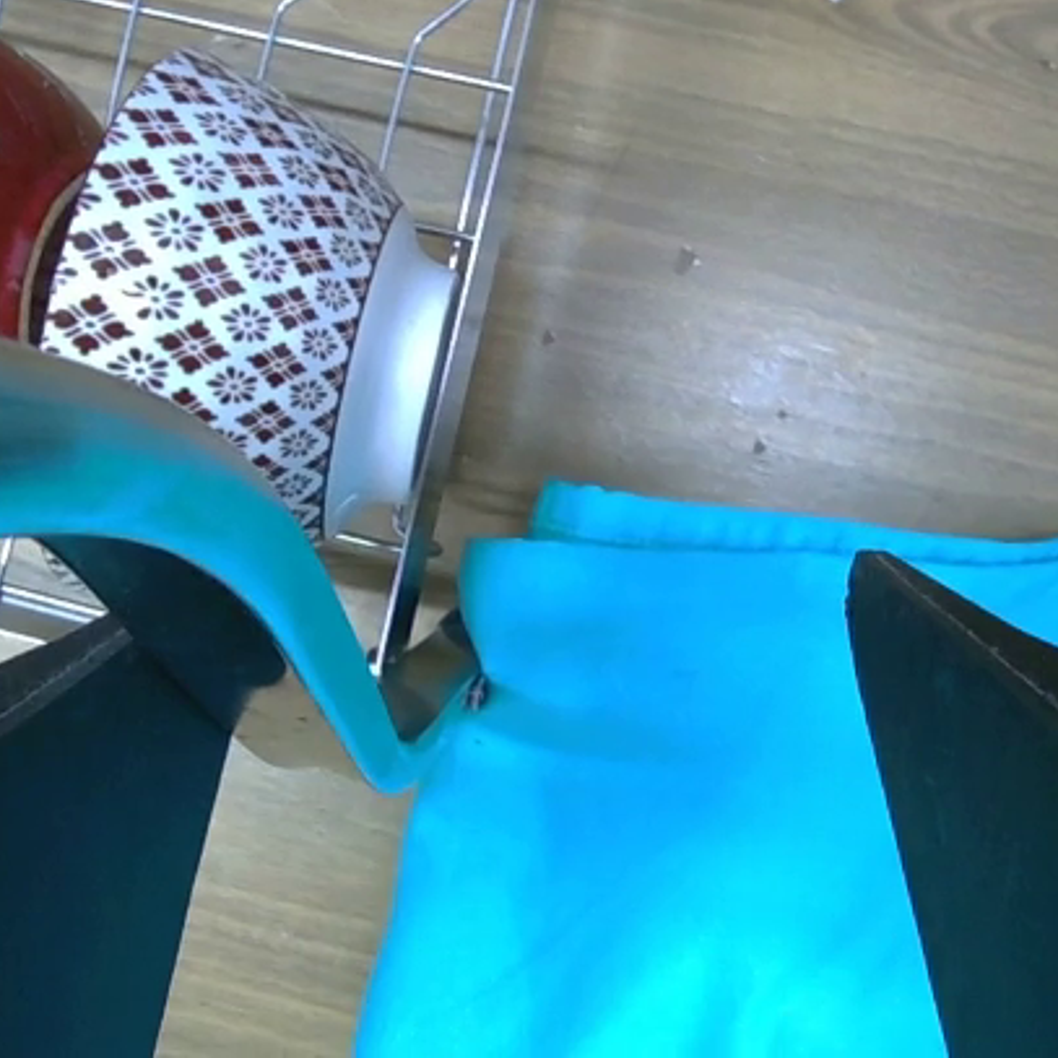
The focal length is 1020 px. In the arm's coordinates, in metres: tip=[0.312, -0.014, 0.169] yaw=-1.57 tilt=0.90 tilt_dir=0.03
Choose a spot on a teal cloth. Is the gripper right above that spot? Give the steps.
Teal cloth: at (651, 864)
Spot straight below the gripper: (588, 531)
Gap right in the image: about 0.015 m
Gap up in the image: about -0.089 m
Image right, in the arm's axes = (cos(yaw), sin(yaw)) = (cos(-1.57), sin(-1.57)) = (0.001, -1.000)
Image up, in the arm's axes = (-sin(yaw), cos(yaw)) = (1.000, 0.001)
Move = gap right * image right + gap up * image up = 0.015 * (0.001, -1.000) + (-0.089) * (1.000, 0.001) = (-0.089, -0.015) m
New position = tip + move = (0.312, -0.014) + (-0.089, -0.015) = (0.223, -0.029) m
Length of the move = sqrt((-0.089)^2 + (-0.015)^2) = 0.090 m
Lined up (within 0.02 m)? 0.090 >= 0.02, so no
